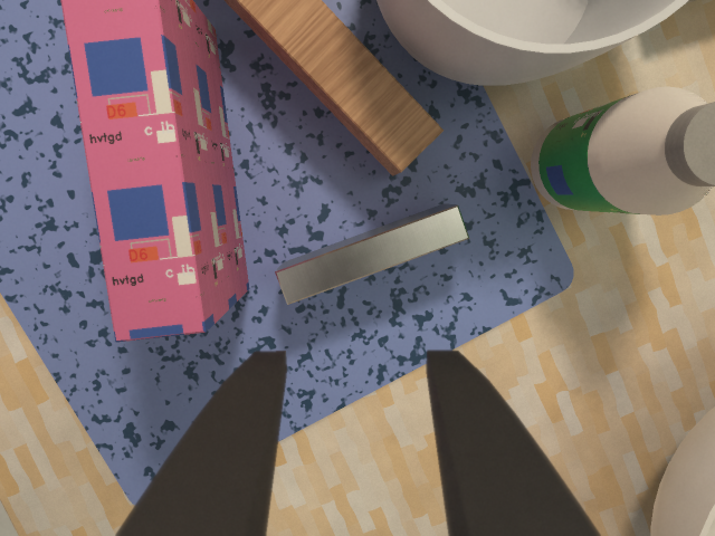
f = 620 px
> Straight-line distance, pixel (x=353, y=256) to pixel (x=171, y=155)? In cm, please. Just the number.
10.8
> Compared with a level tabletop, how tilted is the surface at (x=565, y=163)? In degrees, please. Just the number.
90
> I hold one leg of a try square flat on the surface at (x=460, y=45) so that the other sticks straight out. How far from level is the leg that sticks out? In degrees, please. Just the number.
1
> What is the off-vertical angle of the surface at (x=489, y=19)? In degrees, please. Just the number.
90
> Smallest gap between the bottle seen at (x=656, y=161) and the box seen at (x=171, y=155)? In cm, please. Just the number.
16.9
